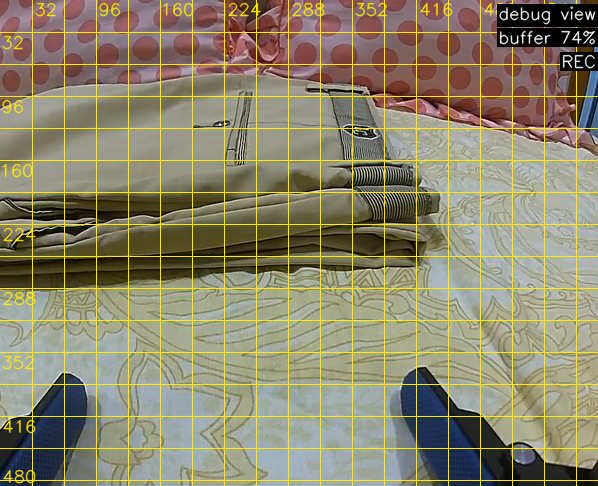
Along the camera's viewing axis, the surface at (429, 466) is 88 mm out.
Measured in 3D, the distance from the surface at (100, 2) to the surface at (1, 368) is 407 mm.
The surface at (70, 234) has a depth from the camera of 134 mm.
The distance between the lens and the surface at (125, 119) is 240 mm.
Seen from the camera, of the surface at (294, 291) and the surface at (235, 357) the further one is the surface at (294, 291).
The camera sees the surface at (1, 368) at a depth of 94 mm.
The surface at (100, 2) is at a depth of 319 mm.
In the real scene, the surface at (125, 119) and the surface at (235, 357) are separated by 205 mm, point to point.
